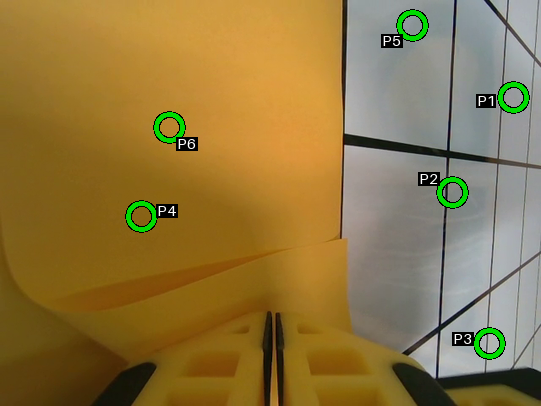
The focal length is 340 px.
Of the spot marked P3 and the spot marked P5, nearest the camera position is the spot marked P5.
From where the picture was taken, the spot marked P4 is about 7.1 cm away.
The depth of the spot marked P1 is 27.1 cm.
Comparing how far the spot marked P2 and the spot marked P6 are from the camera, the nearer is the spot marked P6.
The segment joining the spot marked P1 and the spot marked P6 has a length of 30.5 cm.
